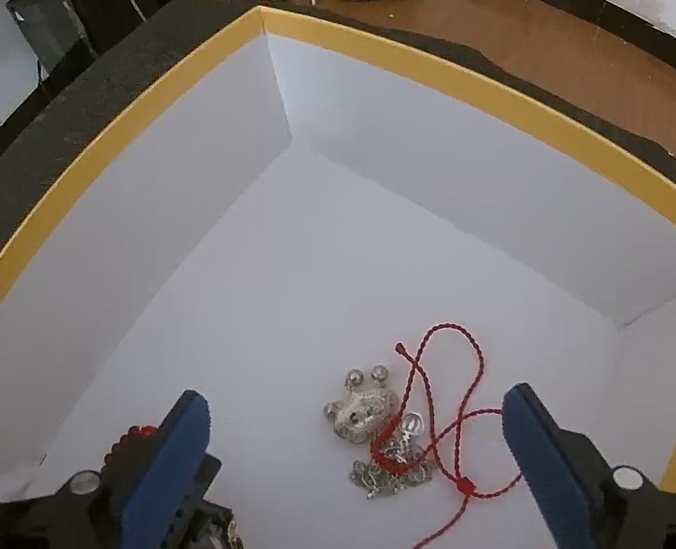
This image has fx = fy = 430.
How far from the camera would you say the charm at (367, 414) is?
Approximately 19.4 centimetres
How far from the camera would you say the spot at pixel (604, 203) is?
Approximately 14.7 centimetres
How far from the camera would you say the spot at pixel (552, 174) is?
Approximately 15.6 centimetres
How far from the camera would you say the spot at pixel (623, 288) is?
Approximately 17.4 centimetres
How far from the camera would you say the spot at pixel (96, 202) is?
Approximately 16.6 centimetres
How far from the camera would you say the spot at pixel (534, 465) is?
Approximately 8.5 centimetres
